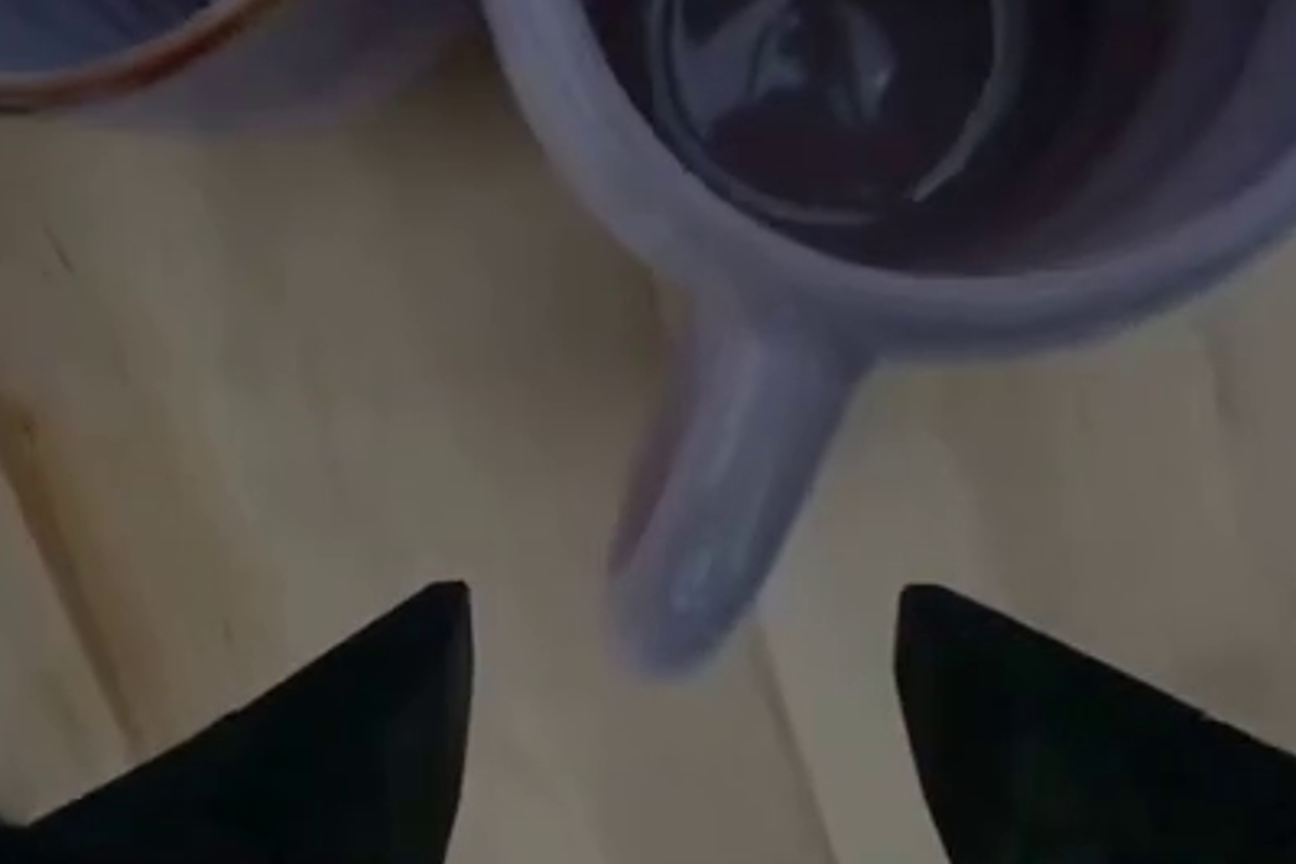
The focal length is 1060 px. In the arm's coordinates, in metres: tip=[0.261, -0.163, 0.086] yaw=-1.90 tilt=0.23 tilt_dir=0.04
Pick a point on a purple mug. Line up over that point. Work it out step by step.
Purple mug: at (959, 287)
Spot straight below the gripper: (705, 496)
Gap right in the image ≈ 0.022 m
Gap up in the image ≈ 0.036 m
Image right, in the arm's axes = (cos(yaw), sin(yaw)) = (cos(-1.90), sin(-1.90)) = (-0.323, -0.946)
Image up, in the arm's axes = (-sin(yaw), cos(yaw)) = (0.946, -0.323)
Move = gap right · image right + gap up · image up = 0.022 · (-0.323, -0.946) + 0.036 · (0.946, -0.323) = (0.027, -0.032) m
Target = tip + move = (0.261, -0.163) + (0.027, -0.032) = (0.288, -0.195) m
Length of the move = √(0.027² + (-0.032)²) = 0.042 m
Already lined up (within 0.02 m)? 0.042 ≥ 0.02, so no
